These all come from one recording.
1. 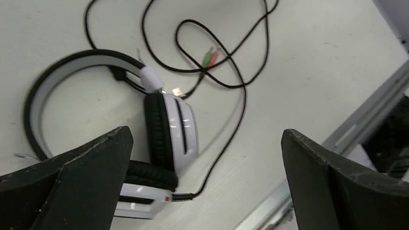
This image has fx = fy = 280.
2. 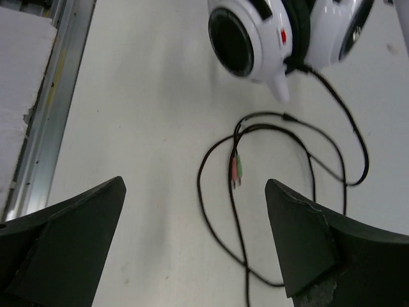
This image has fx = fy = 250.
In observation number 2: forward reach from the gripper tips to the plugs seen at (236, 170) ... 0.14 m
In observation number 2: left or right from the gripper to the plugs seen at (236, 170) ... right
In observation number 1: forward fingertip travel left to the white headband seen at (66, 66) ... 0.16 m
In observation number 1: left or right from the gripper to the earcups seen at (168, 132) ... left
